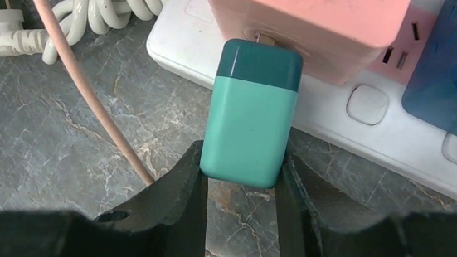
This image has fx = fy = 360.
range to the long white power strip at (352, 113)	15.1 centimeters
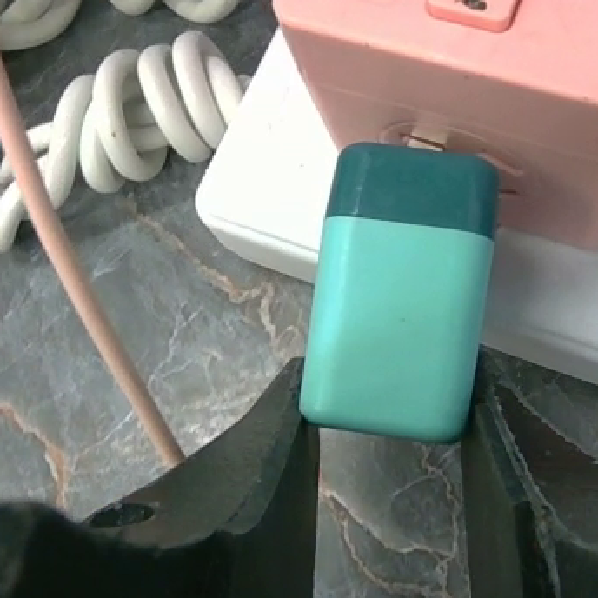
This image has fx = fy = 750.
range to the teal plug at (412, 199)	11.4 centimeters
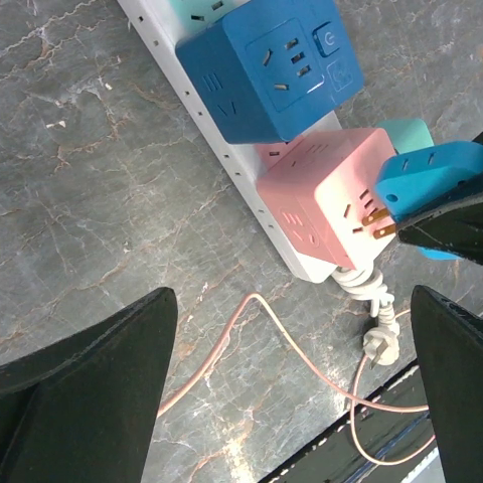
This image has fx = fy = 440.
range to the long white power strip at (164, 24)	21.5 centimeters
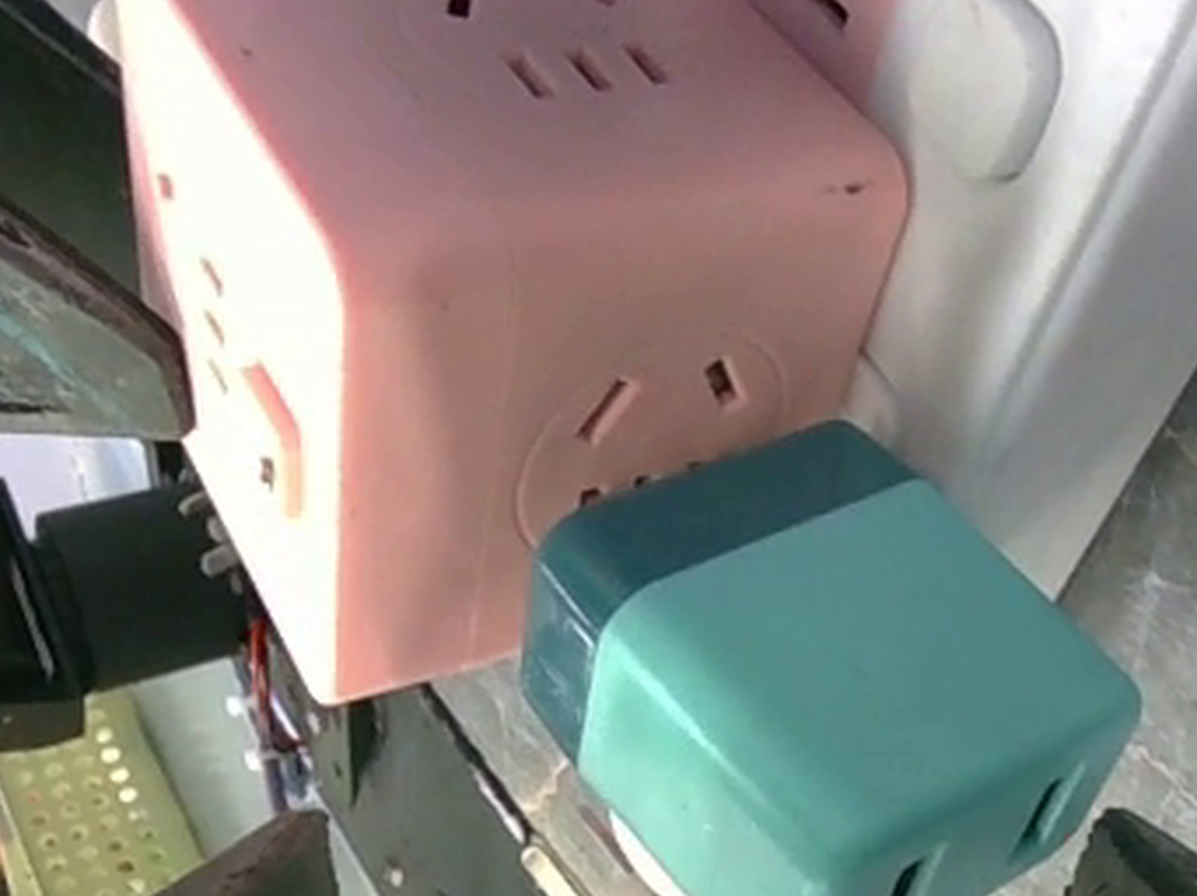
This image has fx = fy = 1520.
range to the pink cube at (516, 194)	12.5 centimeters
